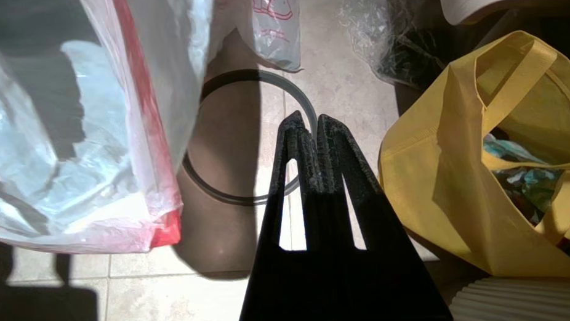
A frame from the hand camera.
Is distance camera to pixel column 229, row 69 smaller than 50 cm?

no

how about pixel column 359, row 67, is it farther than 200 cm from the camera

no

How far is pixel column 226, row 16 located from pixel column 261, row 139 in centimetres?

Around 22 cm.

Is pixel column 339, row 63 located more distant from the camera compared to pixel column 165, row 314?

yes

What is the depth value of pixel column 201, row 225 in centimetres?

Maybe 67 cm.

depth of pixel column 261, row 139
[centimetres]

Looks like 71 cm.

